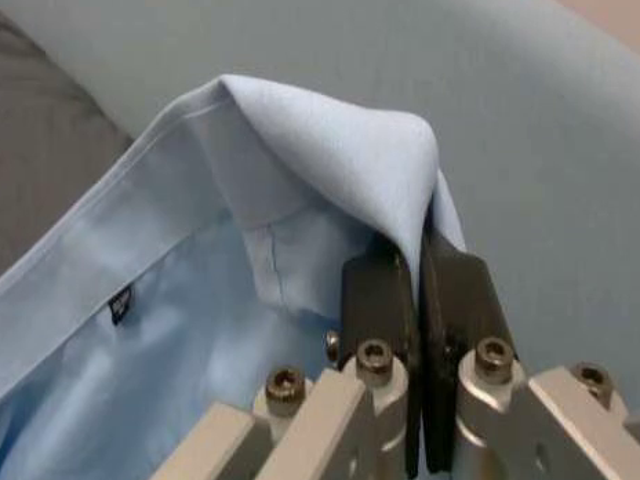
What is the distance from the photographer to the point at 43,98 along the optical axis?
2.175 feet

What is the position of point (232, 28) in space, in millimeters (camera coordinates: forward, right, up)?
(588, -111, 204)

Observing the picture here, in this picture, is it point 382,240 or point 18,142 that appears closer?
point 382,240

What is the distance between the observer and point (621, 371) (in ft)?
1.497

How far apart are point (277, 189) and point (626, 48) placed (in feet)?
1.600

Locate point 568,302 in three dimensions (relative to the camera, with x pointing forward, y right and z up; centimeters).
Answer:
(46.8, 27.5, -5.2)

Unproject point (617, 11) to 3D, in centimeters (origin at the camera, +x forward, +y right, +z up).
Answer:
(48.0, 34.0, 19.6)

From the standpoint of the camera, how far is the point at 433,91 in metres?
0.488

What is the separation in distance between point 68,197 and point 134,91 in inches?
7.43

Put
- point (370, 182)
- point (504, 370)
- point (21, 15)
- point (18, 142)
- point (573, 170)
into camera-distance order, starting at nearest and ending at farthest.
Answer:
point (504, 370)
point (370, 182)
point (573, 170)
point (18, 142)
point (21, 15)

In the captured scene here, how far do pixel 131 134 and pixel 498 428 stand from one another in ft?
2.351

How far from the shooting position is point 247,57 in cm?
58.6

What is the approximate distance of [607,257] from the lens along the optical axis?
440mm

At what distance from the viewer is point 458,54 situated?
0.468 meters

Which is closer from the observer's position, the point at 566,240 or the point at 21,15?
the point at 566,240

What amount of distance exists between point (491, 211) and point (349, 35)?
223mm

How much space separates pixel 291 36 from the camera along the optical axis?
0.552 meters

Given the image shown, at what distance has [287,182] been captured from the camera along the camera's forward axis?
13.3 cm

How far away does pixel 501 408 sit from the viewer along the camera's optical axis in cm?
8.2

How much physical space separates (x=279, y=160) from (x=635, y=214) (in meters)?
0.438

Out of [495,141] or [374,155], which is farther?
[495,141]

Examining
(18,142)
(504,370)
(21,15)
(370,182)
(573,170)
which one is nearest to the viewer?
(504,370)

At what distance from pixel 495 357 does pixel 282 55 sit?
519 millimetres
